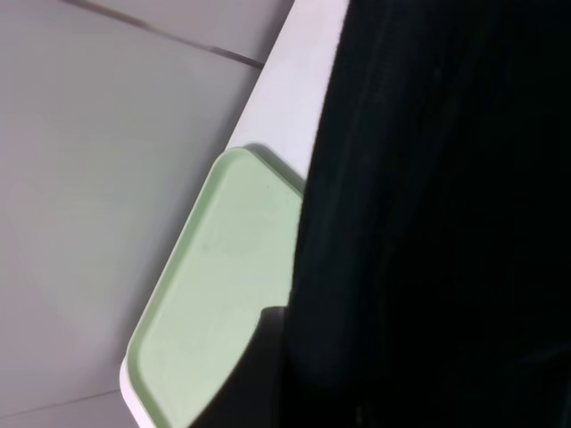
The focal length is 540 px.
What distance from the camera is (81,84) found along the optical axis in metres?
0.344

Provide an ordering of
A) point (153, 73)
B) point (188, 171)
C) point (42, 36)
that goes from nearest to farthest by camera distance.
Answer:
point (42, 36) → point (153, 73) → point (188, 171)

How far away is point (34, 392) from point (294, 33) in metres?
0.406

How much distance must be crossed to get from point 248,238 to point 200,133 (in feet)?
0.309

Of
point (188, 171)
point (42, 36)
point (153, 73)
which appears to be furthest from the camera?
point (188, 171)

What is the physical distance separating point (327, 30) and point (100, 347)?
1.228ft

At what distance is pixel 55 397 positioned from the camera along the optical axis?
0.545 meters

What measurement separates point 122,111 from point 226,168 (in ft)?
0.344

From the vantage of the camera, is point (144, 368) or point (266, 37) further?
point (144, 368)

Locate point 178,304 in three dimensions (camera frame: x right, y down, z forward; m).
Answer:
(-0.097, 0.086, 0.498)

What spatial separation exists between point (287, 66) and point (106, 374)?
1.245 ft

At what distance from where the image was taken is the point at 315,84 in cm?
39.7

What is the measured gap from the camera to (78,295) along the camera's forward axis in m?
0.474

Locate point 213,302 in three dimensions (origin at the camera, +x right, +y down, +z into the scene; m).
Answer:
(-0.061, 0.079, 0.468)

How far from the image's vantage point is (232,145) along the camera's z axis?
44.9 centimetres

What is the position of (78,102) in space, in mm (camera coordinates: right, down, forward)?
(-133, -69, 351)

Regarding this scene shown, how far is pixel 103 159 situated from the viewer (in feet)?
1.295

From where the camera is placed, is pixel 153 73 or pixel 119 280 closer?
pixel 153 73

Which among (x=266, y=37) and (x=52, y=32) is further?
(x=266, y=37)

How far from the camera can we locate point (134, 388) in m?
0.522

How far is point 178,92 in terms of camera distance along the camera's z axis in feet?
1.313

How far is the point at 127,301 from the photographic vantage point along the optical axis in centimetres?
52.4

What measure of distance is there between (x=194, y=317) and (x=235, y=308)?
0.054 meters
